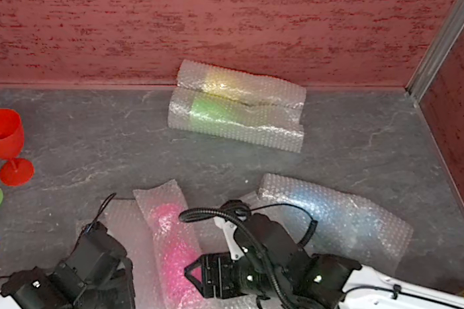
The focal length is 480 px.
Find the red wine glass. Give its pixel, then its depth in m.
(2, 133), 0.920 m
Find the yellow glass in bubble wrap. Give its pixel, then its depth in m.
(247, 88), 1.127 m
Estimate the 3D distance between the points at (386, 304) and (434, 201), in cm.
59.7
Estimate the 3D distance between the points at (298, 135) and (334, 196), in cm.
16.5
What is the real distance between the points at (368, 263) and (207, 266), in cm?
38.2
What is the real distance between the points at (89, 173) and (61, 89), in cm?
27.0
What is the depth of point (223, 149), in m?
1.11
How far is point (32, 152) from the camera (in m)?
1.11
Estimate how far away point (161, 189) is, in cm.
95.0
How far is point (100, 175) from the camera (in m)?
1.07
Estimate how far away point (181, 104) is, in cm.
108.9
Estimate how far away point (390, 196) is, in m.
1.04
